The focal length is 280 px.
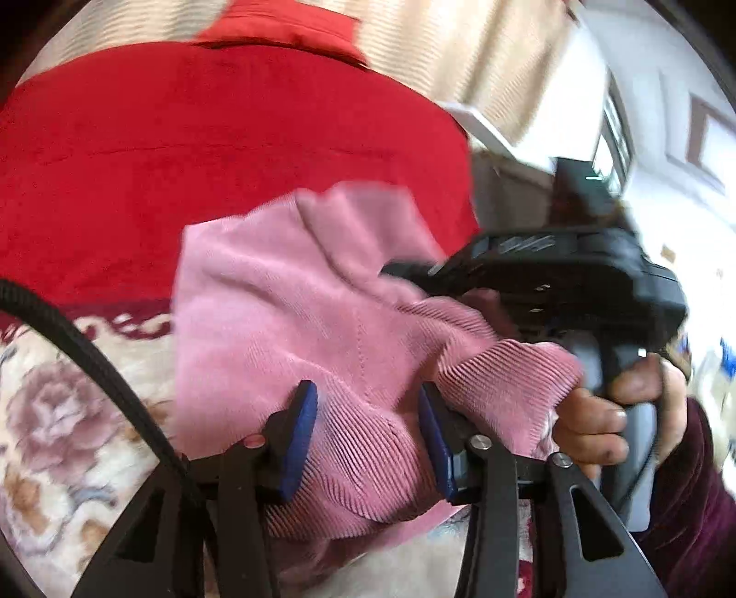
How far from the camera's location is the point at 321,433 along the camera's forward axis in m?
0.10

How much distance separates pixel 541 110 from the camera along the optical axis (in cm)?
83.8

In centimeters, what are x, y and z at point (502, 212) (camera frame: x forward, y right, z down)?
(84.7, 46.6, -35.9)

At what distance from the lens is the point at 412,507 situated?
0.09 meters

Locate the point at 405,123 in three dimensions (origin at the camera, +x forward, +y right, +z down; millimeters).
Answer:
(522, 86, -432)

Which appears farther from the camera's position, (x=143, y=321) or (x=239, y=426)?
(x=143, y=321)

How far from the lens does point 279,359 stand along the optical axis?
0.12 meters

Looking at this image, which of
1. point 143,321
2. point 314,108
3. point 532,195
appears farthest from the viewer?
point 532,195

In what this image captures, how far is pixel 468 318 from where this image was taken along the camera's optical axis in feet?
0.45

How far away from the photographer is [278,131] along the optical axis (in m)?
0.39

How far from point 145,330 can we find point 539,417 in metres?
0.33

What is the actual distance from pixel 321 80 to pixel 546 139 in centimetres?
114.9

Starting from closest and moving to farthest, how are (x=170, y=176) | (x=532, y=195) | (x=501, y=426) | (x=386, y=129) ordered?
(x=501, y=426)
(x=170, y=176)
(x=386, y=129)
(x=532, y=195)

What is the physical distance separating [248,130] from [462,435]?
0.50 metres

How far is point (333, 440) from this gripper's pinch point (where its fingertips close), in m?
0.04

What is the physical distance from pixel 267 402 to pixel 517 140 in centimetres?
138.9

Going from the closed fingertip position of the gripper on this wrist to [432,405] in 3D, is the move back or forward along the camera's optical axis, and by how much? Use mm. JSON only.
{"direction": "back", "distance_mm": 34}

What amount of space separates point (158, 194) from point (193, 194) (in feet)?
0.18

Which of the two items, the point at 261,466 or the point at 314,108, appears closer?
the point at 261,466

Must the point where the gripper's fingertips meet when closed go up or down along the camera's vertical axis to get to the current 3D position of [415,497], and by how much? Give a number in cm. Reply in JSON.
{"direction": "down", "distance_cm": 3.0}

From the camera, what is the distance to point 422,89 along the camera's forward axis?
0.71 meters

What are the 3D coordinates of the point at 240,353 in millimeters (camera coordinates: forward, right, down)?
(122, -59, 18)

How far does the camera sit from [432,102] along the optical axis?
0.58 metres

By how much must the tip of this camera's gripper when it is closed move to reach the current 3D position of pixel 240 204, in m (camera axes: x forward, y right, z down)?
(0.234, -0.186, -0.200)

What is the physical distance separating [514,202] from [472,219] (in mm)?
332

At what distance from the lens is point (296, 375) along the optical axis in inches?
4.63
